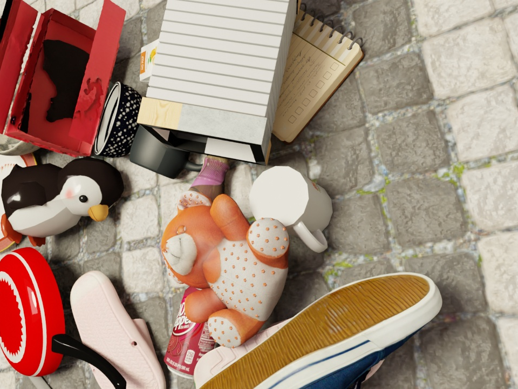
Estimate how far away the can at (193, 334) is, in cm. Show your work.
Opposite edges: (198, 290), (173, 373)
Real size ≈ 11.6 cm
Apparent size = sqrt((198 - 173)^2 + (373 - 290)^2) = 87 px
Focal length ≈ 500 px
Depth = focal length * real size / apparent size = 500 * 11.6 / 87 = 66.7 cm
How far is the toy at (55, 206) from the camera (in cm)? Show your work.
Opposite edges: (3, 206), (123, 191)
Real size ≈ 19.7 cm
Apparent size = sqrt((123 - 3)^2 + (206 - 191)^2) = 121 px
Depth = focal length * real size / apparent size = 500 * 19.7 / 121 = 81.4 cm
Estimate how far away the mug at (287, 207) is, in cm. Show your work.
Opposite edges: (253, 182), (328, 224)
Real size ≈ 10.6 cm
Apparent size = sqrt((328 - 253)^2 + (224 - 182)^2) = 86 px
Depth = focal length * real size / apparent size = 500 * 10.6 / 86 = 61.6 cm
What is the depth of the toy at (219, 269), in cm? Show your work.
Opposite edges: (225, 193), (225, 346)
Real size ≈ 18.4 cm
Apparent size = 346 - 193 = 153 px
Depth = focal length * real size / apparent size = 500 * 18.4 / 153 = 60.1 cm
